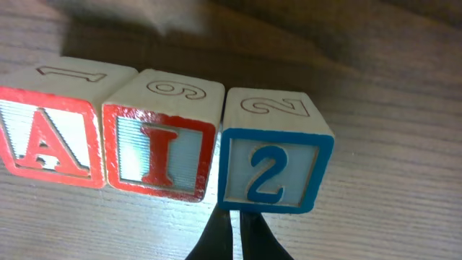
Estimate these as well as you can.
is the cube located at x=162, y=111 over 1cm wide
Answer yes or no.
Yes.
